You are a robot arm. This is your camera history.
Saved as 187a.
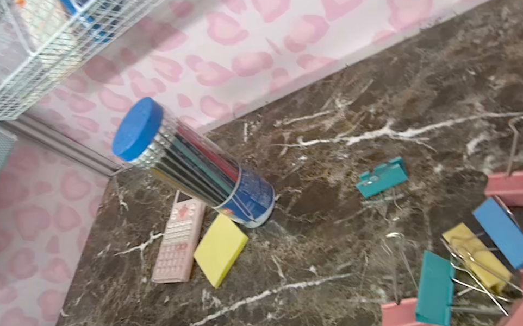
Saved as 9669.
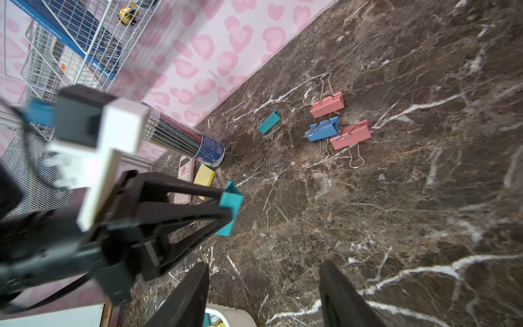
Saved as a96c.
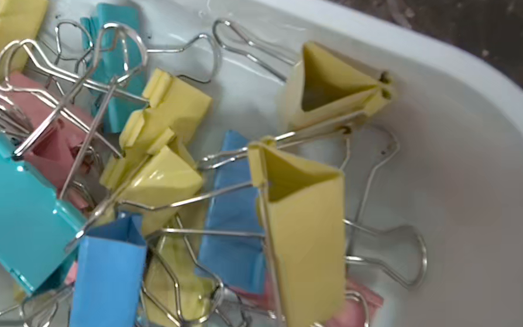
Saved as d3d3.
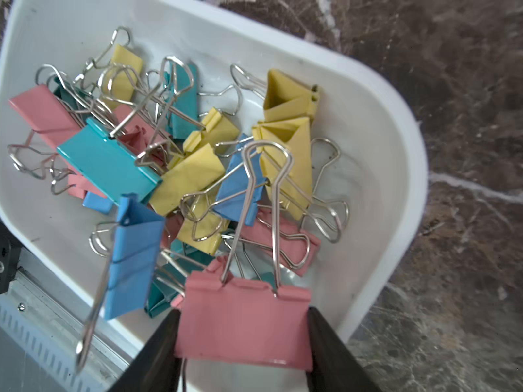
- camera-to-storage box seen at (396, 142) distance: 3.4 in
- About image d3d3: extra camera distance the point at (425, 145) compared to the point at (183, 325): 2.5 in
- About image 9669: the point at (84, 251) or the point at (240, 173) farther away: the point at (240, 173)
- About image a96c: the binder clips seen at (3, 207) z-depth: 4.5 in
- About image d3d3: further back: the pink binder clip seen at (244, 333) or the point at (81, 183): the point at (81, 183)
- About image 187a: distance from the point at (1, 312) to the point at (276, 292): 25.1 in
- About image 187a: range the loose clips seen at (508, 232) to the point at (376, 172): 5.4 in
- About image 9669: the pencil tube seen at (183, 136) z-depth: 16.4 in
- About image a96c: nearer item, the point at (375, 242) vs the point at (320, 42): the point at (320, 42)
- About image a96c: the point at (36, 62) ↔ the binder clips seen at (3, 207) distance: 3.2 in
